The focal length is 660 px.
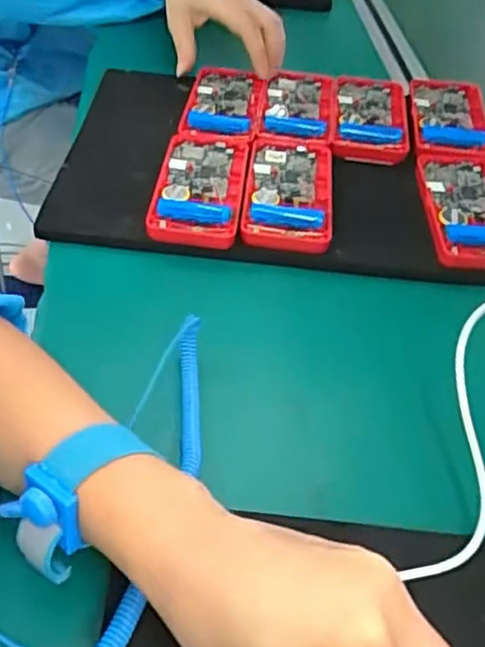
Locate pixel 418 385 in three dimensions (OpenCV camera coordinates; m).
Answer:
(0.122, 0.043, 0.472)

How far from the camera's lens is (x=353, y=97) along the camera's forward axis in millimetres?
592

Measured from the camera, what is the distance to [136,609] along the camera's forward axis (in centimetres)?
27.2

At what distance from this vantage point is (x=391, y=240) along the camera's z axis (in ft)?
1.544

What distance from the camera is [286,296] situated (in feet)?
1.523

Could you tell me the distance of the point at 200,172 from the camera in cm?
49.9

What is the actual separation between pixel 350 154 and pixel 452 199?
92 millimetres

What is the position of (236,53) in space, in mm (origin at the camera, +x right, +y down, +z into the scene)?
(-5, -250, 598)

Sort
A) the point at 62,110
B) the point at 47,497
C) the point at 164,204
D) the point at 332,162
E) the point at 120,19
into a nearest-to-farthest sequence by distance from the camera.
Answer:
1. the point at 47,497
2. the point at 164,204
3. the point at 332,162
4. the point at 120,19
5. the point at 62,110

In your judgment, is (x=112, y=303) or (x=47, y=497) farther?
(x=112, y=303)

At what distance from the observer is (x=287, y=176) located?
0.500 meters

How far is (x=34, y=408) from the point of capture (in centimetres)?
28.5

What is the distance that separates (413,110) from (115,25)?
0.349 metres

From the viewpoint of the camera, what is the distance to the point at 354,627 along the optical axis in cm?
21.3

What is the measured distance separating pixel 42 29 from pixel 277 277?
0.537 metres

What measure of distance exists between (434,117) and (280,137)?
14.8 centimetres

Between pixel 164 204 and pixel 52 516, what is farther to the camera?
pixel 164 204

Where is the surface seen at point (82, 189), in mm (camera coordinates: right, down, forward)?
(-121, -101, 483)

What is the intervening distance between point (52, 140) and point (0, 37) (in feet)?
0.455

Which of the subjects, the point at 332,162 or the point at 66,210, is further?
the point at 332,162

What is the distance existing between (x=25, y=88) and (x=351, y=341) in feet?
1.946

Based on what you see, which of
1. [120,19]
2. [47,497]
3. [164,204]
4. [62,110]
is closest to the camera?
[47,497]

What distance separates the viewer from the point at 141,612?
27.2cm
